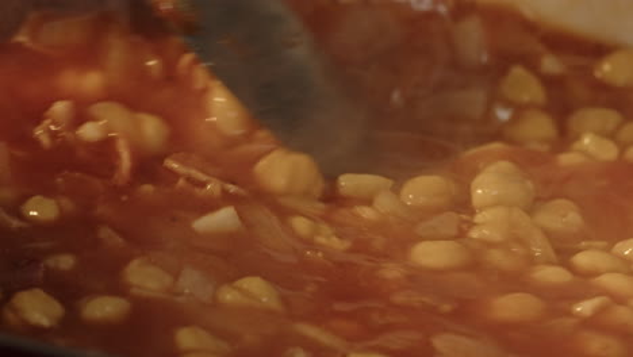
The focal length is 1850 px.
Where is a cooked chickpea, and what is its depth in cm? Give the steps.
Position in the image: (288, 175)
Endpoints: (254, 167), (323, 183)
Size in pixels = sqrt((323 - 254)^2 + (183 - 167)^2) = 71 px
True size ≈ 1.2 cm
Distance from the camera = focal length * true size / size in pixels = 1850 * 1.2 / 71 = 31.3 cm
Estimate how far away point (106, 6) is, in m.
0.348
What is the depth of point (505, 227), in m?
0.308
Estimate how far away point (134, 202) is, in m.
0.300
